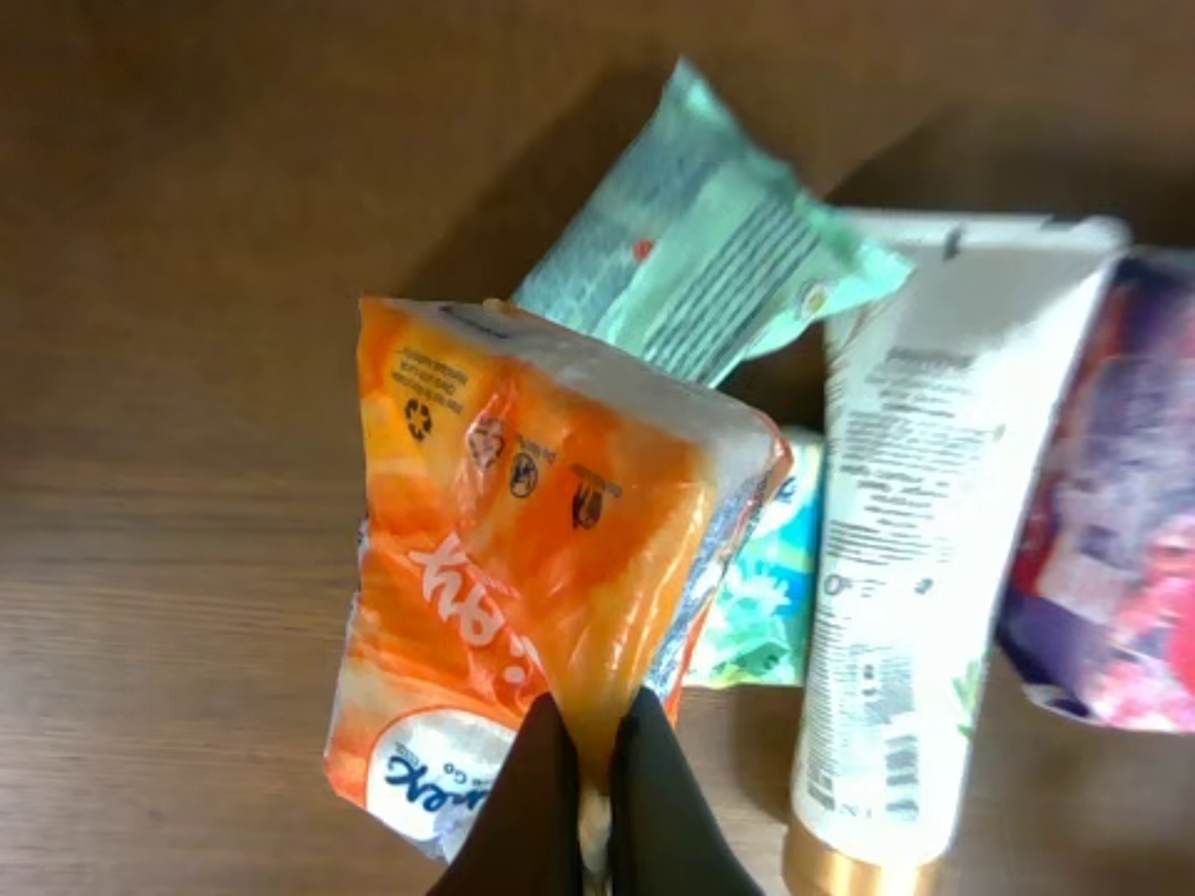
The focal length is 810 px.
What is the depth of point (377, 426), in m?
0.110
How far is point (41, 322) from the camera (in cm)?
23.4
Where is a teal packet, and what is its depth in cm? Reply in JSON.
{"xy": [705, 260], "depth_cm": 21.2}
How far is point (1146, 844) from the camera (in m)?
0.307
